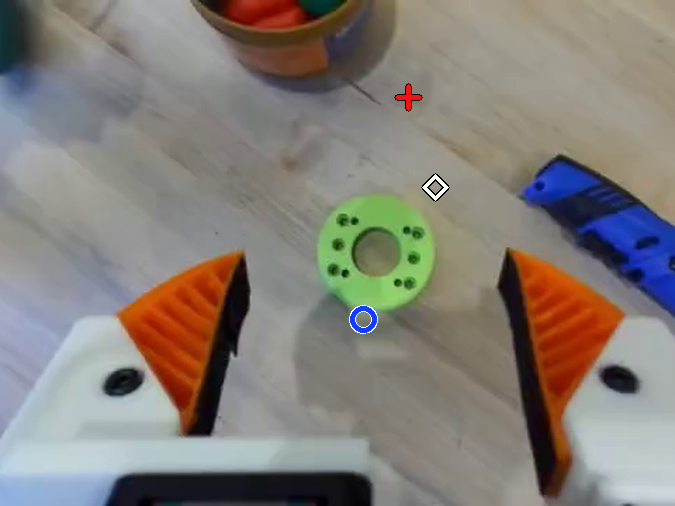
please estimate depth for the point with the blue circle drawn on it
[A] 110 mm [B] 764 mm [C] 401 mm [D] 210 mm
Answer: C
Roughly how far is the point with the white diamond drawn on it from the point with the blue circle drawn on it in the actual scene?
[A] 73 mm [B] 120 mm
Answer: B
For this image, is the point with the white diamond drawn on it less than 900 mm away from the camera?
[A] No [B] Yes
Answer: B
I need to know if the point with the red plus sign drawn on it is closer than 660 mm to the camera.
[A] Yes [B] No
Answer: A
